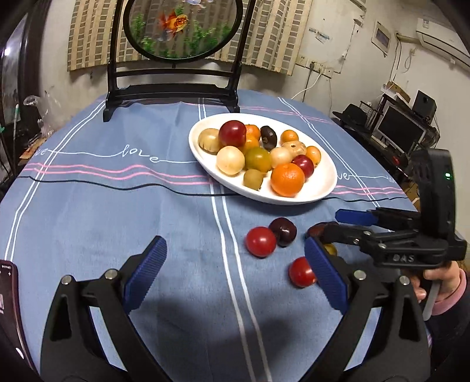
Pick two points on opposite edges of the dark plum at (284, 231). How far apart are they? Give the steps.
Physical size ≈ 3.2 cm
Endpoints: (277, 217), (290, 243)
Size in pixels = √((290 - 277)² + (243 - 217)²) = 29 px
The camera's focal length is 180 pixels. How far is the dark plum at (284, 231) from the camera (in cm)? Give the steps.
Depth = focal length × physical size / size in pixels = 180 × 3.2 / 29 = 19.9 cm
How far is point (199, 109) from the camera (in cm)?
44.0
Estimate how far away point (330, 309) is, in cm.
13.5
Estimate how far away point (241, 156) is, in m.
0.242
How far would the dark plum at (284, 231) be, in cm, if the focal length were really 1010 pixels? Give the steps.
Depth = focal length × physical size / size in pixels = 1010 × 3.2 / 29 = 111.4 cm
